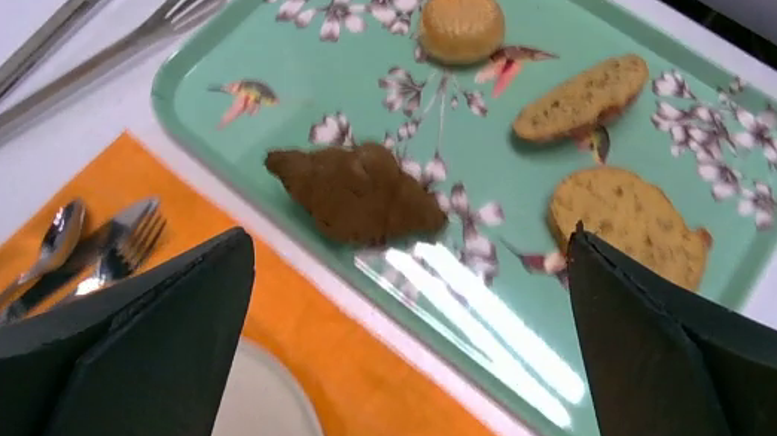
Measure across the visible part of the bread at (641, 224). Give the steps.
True size ~ 11.3 cm
Edge pixels: (551, 198), (711, 245)
Size in pixels = sqrt((711 - 551)**2 + (245 - 198)**2) = 167 px
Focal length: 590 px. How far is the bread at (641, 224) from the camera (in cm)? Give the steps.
Depth = focal length * true size / size in pixels = 590 * 11.3 / 167 = 39.9 cm
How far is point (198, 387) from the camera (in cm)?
11.3
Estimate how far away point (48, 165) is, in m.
0.440
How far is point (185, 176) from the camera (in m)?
0.437
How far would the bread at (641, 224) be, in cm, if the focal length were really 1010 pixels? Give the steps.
Depth = focal length * true size / size in pixels = 1010 * 11.3 / 167 = 68.3 cm
